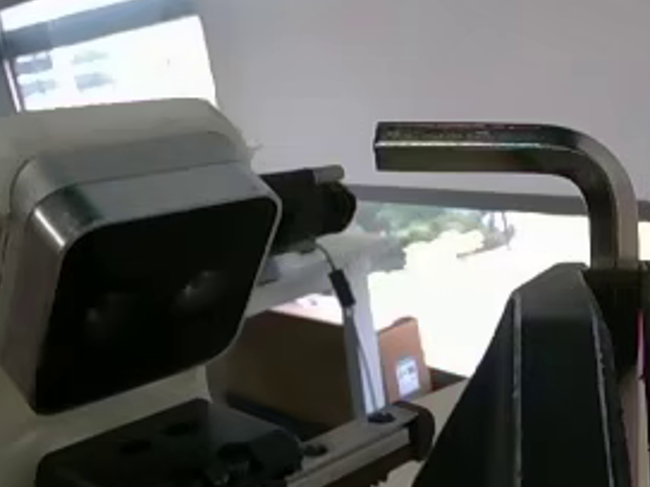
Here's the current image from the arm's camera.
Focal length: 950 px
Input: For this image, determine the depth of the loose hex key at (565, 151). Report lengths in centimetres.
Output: I'd estimate 9.8 cm.
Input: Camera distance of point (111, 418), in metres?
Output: About 0.175 m.
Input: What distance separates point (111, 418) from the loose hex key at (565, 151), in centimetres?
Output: About 10.7 cm.
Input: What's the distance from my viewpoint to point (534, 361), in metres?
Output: Close to 0.071 m.
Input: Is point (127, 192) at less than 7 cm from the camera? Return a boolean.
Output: False
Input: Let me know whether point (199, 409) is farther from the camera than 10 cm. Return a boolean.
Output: True
